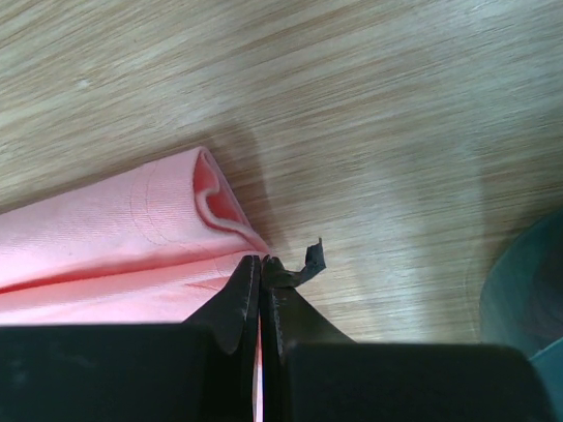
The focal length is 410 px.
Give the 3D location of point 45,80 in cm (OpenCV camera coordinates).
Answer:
(-8.2, -4.5, 13.7)

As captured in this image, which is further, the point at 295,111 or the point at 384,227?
the point at 384,227

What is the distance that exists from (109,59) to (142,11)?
2.0cm

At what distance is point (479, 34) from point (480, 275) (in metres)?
0.092

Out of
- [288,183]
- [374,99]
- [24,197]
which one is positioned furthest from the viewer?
[24,197]

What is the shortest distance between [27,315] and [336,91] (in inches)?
6.95

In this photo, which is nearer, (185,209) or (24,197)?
(185,209)

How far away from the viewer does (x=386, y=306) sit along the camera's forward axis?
180mm

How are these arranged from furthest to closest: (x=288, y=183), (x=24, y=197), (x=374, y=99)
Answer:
(x=24, y=197)
(x=288, y=183)
(x=374, y=99)

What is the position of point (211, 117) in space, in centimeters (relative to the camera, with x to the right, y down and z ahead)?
(-2.4, -3.2, 13.7)

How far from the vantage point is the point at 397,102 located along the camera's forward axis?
12.5cm

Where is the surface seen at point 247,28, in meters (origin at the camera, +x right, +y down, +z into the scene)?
(-0.010, -0.053, 0.118)

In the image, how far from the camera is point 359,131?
13.3 cm

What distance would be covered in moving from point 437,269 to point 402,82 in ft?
0.258

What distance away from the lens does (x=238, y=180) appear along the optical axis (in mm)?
151

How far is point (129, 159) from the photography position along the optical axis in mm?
152

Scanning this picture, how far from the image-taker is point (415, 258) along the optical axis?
161mm

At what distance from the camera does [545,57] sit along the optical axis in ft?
0.368

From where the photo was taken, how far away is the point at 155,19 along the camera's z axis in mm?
120

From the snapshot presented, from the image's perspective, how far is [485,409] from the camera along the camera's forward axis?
0.100 ft

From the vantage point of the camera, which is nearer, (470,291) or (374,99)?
(374,99)

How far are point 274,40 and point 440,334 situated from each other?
146 mm

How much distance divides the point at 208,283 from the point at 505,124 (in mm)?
120
